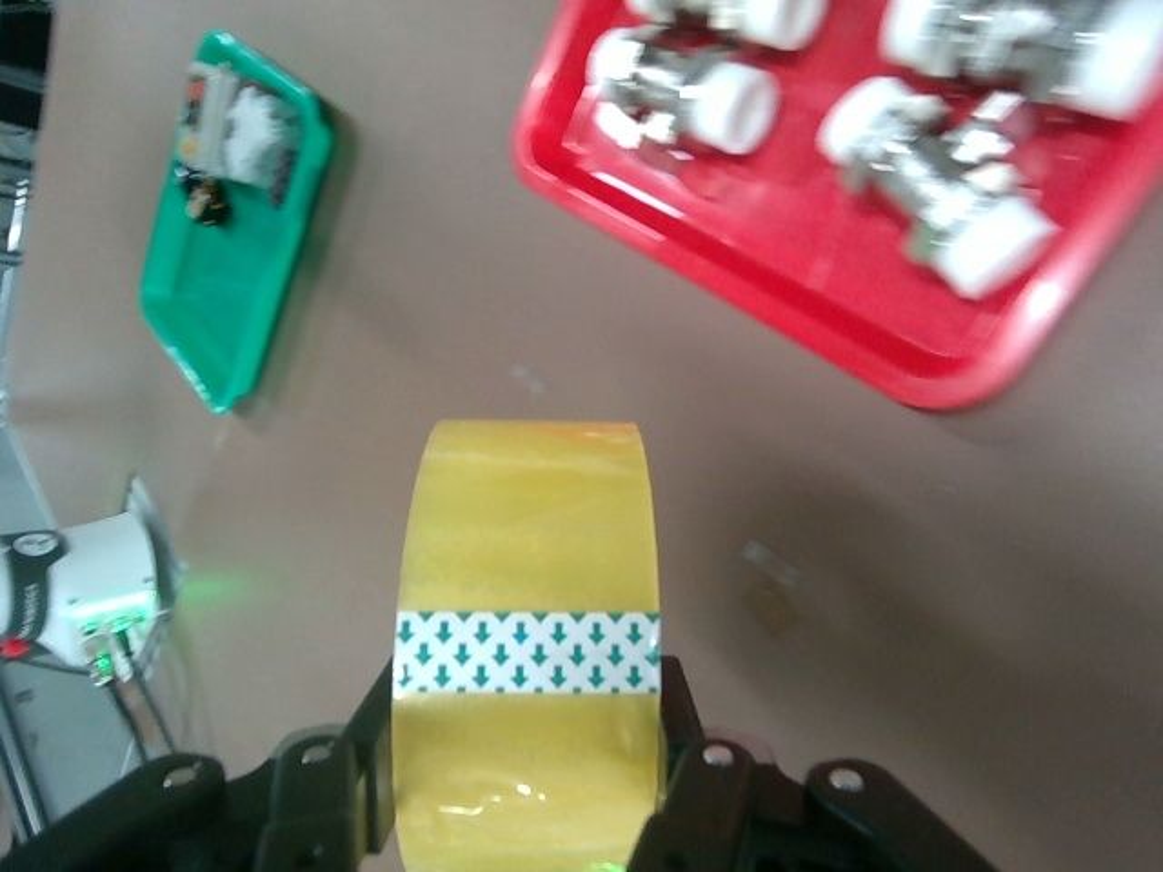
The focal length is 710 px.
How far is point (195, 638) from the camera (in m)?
0.829
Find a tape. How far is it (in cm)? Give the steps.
Location: (527, 743)
Edge pixels: (397, 646), (658, 646)
Apparent size = 658 - 397 = 261 px
Physical size ≈ 4.1 cm
Distance from the camera = focal length × physical size / apparent size = 710 × 4.1 / 261 = 11.2 cm
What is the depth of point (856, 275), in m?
0.352
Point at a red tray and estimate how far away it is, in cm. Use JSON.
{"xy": [760, 227], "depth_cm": 38.6}
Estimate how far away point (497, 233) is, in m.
0.513
